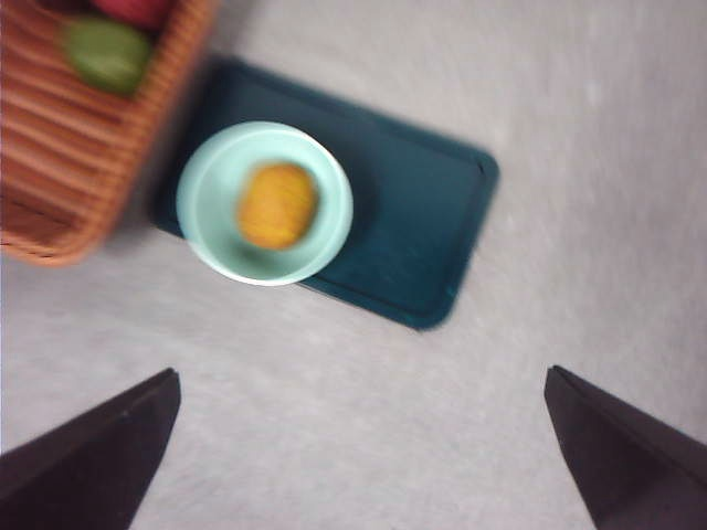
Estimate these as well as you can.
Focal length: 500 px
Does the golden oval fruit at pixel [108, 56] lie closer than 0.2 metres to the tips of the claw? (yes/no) No
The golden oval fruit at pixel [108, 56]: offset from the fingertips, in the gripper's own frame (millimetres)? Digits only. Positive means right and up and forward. -194, 81, 311
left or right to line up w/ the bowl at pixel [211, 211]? left
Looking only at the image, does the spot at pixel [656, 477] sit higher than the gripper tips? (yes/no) No
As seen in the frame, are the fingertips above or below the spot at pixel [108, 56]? Below
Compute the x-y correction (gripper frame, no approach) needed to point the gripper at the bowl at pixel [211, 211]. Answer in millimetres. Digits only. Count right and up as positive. -116, -29
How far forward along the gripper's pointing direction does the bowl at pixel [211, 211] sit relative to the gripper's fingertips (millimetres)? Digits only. 267
